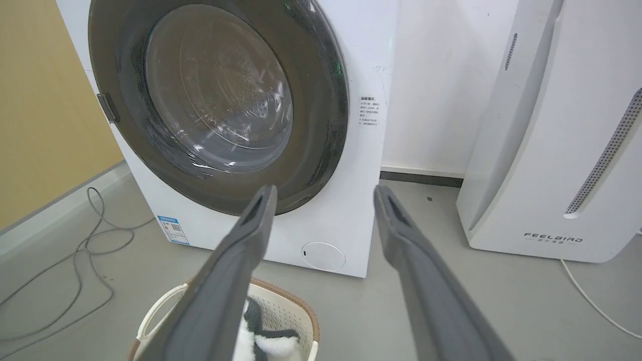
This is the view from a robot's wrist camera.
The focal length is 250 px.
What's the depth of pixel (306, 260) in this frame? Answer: 64.9 cm
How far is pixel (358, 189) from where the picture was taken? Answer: 48.2 cm
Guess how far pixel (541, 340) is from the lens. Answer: 51.9 cm
